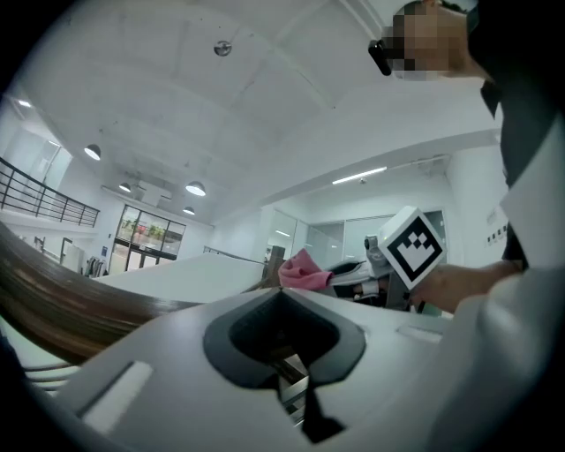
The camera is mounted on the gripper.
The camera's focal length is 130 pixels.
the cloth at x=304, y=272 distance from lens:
0.6 ft.
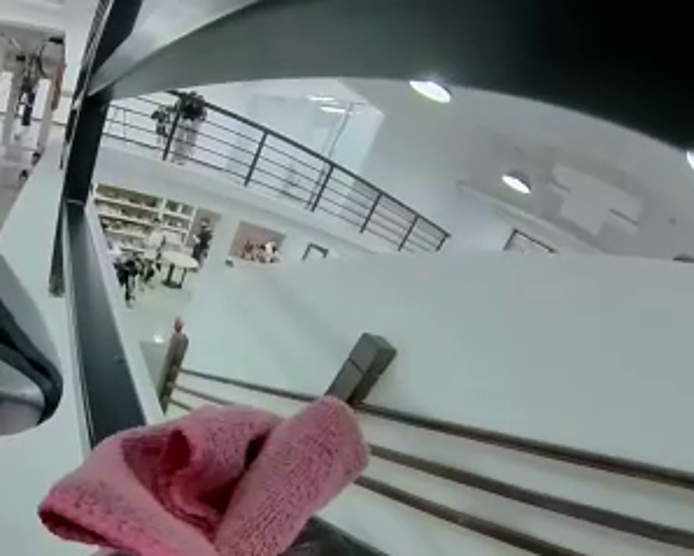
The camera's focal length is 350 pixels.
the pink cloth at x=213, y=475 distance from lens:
0.3 ft.
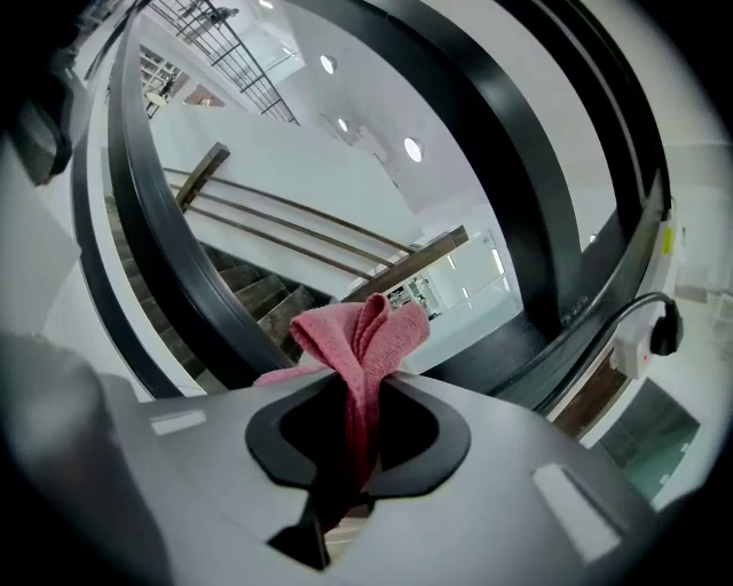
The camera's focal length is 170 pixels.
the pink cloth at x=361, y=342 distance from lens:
0.3 ft.
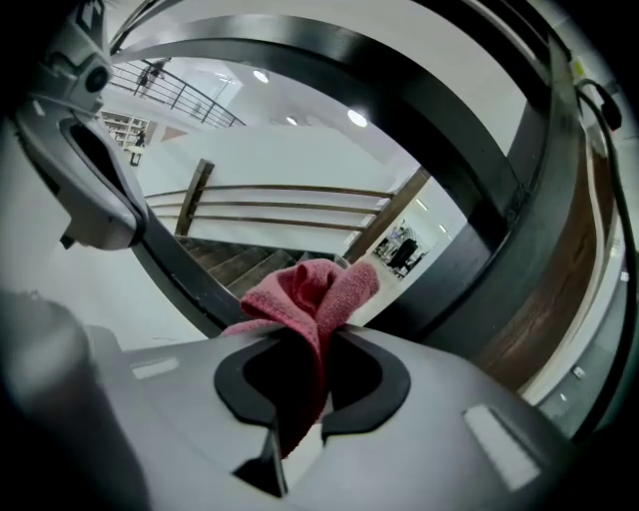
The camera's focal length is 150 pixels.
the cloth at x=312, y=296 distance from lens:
0.3 ft.
